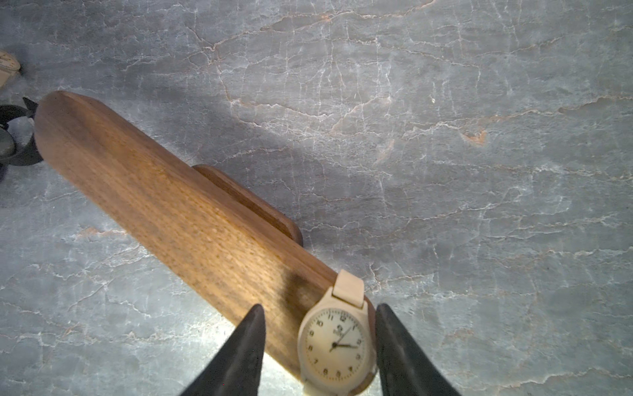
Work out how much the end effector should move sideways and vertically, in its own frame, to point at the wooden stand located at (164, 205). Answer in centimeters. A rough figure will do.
8 centimeters left / 3 centimeters up
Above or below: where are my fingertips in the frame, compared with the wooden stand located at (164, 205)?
below
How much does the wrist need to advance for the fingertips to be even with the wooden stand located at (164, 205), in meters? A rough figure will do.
approx. 0.04 meters
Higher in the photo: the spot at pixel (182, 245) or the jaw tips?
the spot at pixel (182, 245)
